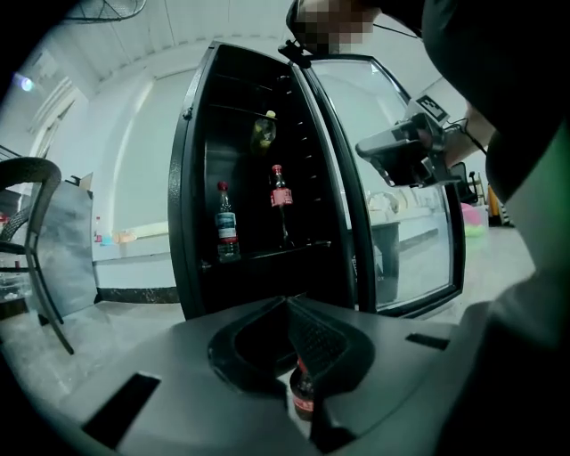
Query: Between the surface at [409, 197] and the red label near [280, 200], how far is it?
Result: 149.5 cm
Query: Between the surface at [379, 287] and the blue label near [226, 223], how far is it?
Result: 53.3 cm
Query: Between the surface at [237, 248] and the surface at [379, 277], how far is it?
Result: 47.0 cm
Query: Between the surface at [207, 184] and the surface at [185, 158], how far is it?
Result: 31.9 cm
